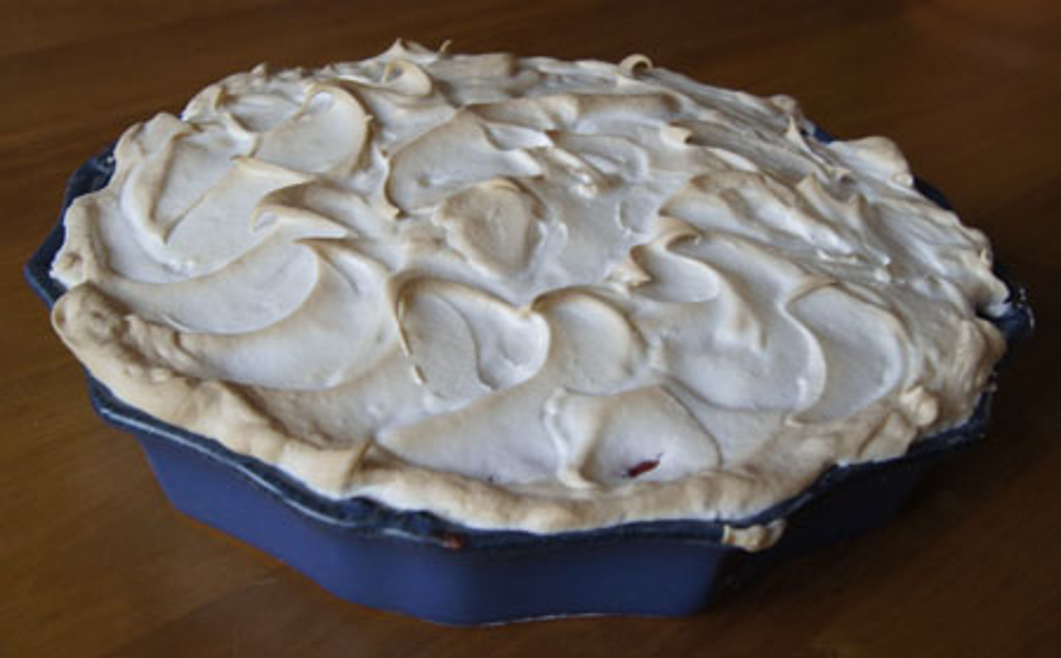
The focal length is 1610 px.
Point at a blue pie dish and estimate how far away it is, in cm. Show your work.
Position in the image: (508, 557)
Edge pixels: (97, 409), (882, 522)
Size in pixels = sqrt((882 - 97)^2 + (522 - 409)^2) = 793 px
True size: about 20.5 cm
Distance from the camera = focal length * true size / size in pixels = 1610 * 20.5 / 793 = 41.6 cm
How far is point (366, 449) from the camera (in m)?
0.401
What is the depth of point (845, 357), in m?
0.453
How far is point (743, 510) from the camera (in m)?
0.405
